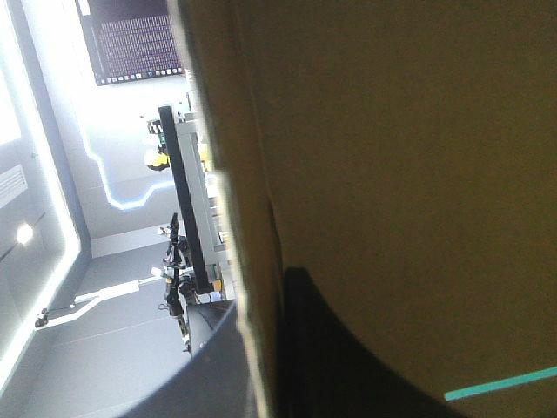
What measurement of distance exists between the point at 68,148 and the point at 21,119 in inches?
19.43

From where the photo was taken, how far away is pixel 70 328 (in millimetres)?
4045

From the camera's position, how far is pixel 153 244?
4761mm

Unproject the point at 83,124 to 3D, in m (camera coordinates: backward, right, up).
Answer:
(-4.199, -1.857, 0.607)

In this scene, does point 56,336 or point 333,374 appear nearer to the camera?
point 333,374

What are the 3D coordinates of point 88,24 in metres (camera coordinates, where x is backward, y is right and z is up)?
(-3.925, -1.684, 1.471)

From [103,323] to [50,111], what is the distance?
2.060 meters

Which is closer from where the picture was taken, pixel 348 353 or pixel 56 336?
pixel 348 353

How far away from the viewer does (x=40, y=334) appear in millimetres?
3814

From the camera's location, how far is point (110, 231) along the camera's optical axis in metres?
4.592

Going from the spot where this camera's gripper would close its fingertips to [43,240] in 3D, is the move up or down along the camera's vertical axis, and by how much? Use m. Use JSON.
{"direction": "down", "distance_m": 0.463}

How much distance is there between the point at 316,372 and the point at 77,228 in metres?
4.776

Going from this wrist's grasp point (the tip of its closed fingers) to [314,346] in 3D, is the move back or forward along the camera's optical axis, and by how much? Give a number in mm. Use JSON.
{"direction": "back", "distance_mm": 41}

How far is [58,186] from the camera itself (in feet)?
13.699

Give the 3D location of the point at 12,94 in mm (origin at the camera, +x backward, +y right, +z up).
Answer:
(-3756, -2264, 805)

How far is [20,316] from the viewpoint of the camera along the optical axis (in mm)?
3680

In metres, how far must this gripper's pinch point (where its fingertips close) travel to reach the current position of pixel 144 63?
4.381

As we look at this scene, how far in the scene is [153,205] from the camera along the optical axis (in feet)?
15.142

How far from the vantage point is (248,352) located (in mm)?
77

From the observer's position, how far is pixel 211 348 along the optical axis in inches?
3.08

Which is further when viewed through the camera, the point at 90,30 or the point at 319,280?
the point at 90,30

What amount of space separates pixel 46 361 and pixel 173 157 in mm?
2663

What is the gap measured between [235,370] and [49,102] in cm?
459.8

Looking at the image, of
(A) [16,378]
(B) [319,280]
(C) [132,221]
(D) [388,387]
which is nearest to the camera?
(D) [388,387]

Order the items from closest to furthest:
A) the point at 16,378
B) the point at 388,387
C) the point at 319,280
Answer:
the point at 388,387 < the point at 319,280 < the point at 16,378

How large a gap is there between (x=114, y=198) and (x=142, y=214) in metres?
0.332

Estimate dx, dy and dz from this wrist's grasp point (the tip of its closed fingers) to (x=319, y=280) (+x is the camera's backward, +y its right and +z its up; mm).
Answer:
(-38, 15, -3)
